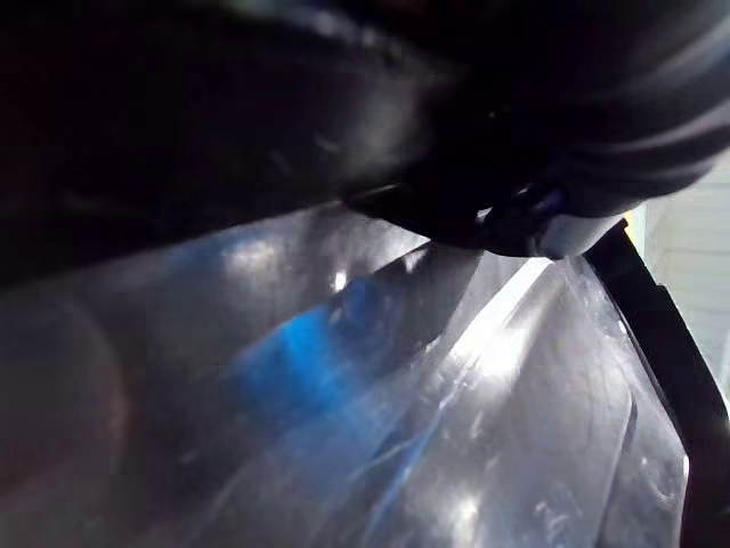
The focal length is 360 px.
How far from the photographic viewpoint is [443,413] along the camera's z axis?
10.1cm

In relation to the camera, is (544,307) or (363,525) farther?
(544,307)

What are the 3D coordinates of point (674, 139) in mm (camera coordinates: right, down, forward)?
(37, -19, 43)

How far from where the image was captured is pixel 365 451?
81 mm

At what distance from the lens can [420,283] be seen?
0.339ft

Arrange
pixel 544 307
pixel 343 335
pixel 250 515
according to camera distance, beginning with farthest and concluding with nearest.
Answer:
pixel 544 307, pixel 343 335, pixel 250 515

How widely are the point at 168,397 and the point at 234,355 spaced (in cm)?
1.3

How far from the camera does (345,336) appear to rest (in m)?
0.09

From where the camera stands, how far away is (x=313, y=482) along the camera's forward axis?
7.2 cm

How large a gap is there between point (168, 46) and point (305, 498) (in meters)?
0.08

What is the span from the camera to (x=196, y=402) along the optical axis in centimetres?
6.3

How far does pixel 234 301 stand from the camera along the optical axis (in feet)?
0.23

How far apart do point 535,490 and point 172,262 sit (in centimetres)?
11.4

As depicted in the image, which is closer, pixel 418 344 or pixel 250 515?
pixel 250 515

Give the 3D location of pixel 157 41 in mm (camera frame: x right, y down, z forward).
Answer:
(-29, -34, 48)

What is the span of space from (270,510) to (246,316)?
36mm

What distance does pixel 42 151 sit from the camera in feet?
0.15

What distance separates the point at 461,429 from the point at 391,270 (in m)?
0.05

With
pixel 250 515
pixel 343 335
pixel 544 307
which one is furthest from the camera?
pixel 544 307

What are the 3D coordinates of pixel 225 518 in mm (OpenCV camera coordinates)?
(-25, 38, 60)

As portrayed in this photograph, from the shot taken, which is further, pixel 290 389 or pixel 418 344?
pixel 418 344

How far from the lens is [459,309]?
0.381ft

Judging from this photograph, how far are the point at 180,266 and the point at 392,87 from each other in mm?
48
